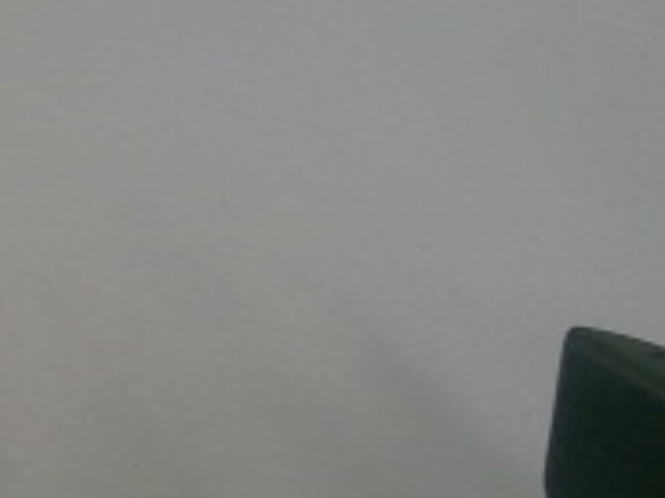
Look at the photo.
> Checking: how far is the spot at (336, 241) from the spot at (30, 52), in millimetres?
121 mm
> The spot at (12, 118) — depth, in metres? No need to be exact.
0.24 m
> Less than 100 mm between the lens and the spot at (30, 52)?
no
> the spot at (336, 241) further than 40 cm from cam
no
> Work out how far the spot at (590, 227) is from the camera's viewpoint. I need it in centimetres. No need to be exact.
25 cm
